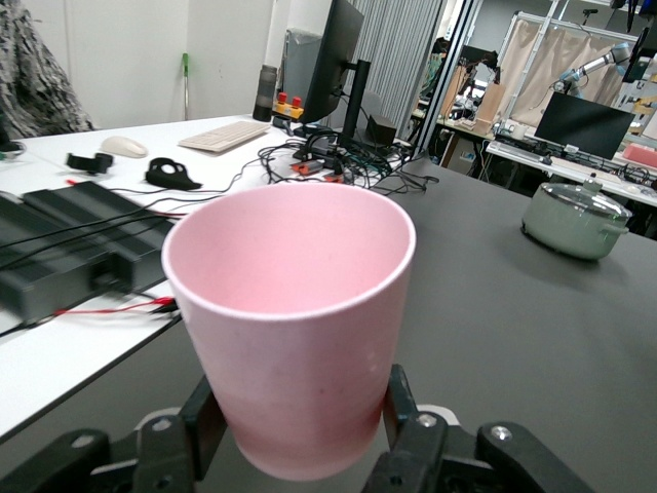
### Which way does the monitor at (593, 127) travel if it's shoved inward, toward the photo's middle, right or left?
left

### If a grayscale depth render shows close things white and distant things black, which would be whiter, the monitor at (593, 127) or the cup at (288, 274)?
the cup

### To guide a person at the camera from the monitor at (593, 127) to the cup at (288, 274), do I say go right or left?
left

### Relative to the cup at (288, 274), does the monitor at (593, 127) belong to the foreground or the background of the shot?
the background

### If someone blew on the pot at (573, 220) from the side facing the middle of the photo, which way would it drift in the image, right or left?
right

